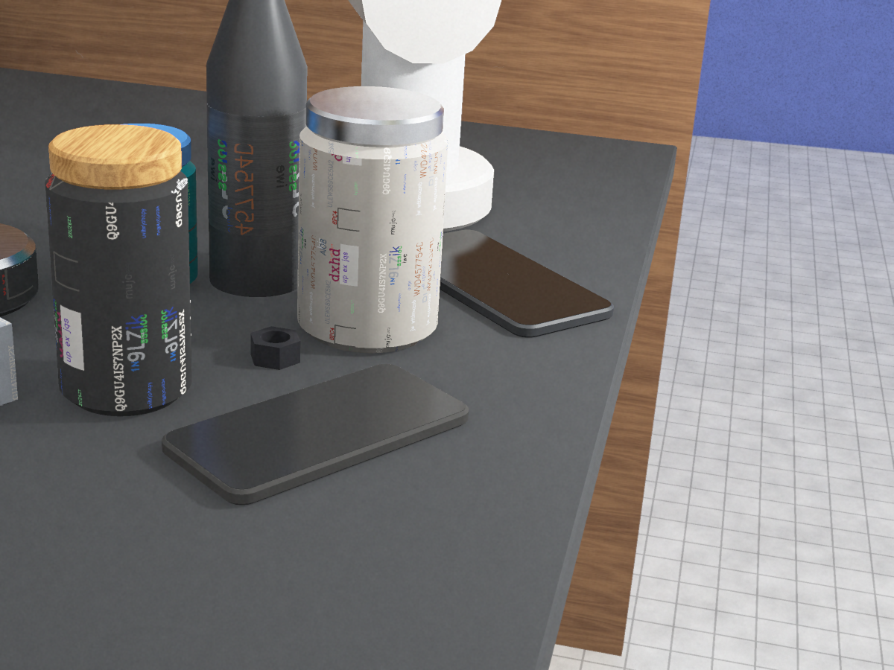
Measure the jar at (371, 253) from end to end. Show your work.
Actual size ≈ 15.1 cm
Edges: (369, 352), (375, 87)
Size in the image = sqrt((375 - 369)^2 + (352 - 87)^2) = 265 px
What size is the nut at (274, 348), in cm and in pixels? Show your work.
Actual size ≈ 2.7 cm
Edges: (250, 348), (299, 348)
Size in the image = 299 - 250 = 49 px
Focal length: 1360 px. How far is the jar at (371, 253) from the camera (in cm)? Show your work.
Depth = focal length * actual size / size in the image = 1360 * 15.1 / 265 = 77.5 cm
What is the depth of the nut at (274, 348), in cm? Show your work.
Depth = focal length * actual size / size in the image = 1360 * 2.7 / 49 = 74.9 cm
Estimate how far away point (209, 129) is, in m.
0.814
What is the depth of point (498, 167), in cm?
111.8
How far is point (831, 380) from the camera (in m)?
2.200
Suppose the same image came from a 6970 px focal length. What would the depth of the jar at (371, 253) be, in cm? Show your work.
Depth = focal length * actual size / size in the image = 6970 * 15.1 / 265 = 397.2 cm
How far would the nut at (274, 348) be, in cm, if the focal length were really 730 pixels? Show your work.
Depth = focal length * actual size / size in the image = 730 * 2.7 / 49 = 40.2 cm
